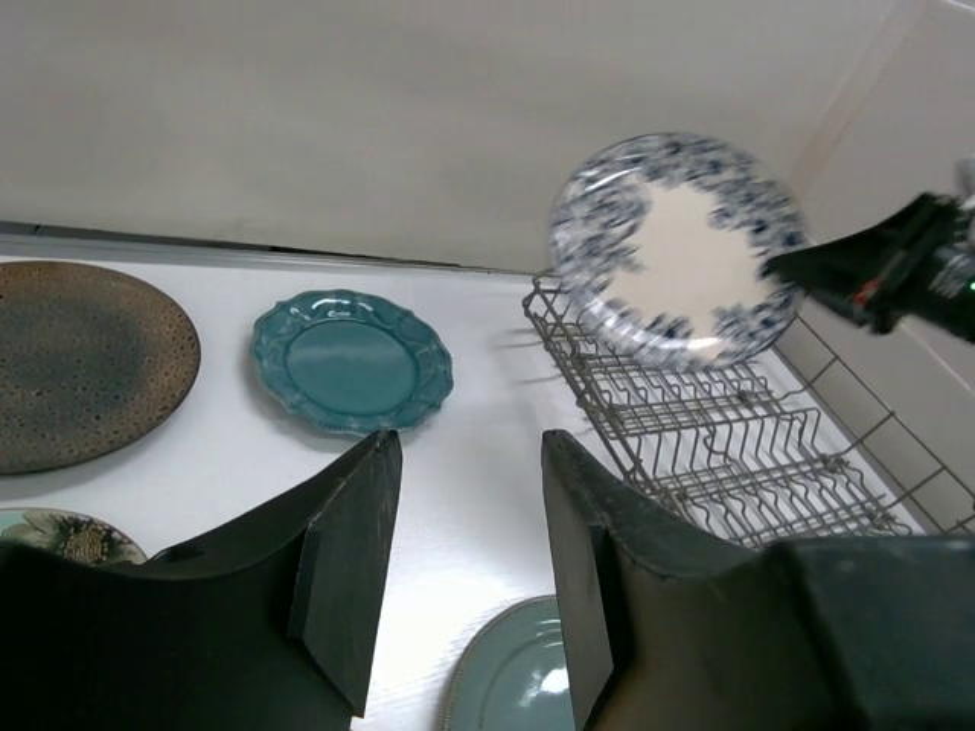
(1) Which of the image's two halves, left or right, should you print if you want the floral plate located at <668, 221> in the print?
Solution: Right
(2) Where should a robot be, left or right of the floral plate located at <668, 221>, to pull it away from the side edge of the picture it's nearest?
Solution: Left
